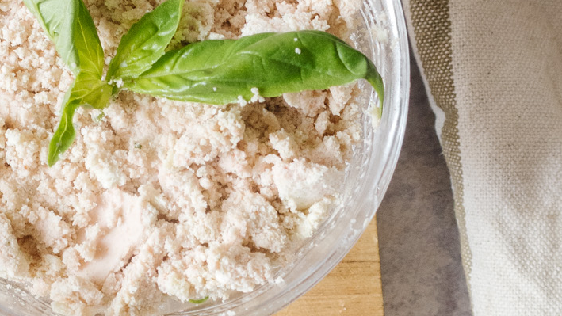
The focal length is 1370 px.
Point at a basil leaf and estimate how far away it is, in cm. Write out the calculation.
Pixel: (256, 67)
Endpoints: (123, 81), (370, 61)
Size in pixels = sqrt((370 - 123)^2 + (81 - 61)^2) = 248 px
True size ≈ 4.9 cm
Distance = focal length * true size / size in pixels = 1370 * 4.9 / 248 = 27.1 cm
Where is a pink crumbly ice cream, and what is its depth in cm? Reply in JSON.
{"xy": [139, 149], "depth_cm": 29.5}
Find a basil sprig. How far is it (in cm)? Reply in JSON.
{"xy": [146, 33], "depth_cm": 28.1}
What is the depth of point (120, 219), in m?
0.299
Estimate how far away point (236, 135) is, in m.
0.290
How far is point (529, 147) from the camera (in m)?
0.361
